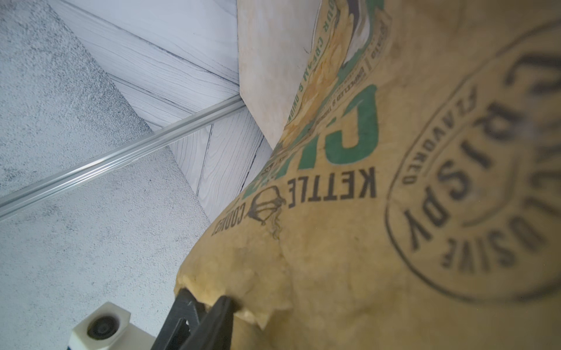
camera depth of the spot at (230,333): 8.6 centimeters.
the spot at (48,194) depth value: 43.4 centimeters.
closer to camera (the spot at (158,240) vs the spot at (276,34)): The spot at (276,34).
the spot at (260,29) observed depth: 31.6 centimeters.
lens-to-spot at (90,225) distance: 44.9 centimeters.
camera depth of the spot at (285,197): 9.2 centimeters.
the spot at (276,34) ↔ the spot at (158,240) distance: 47.3 centimeters.
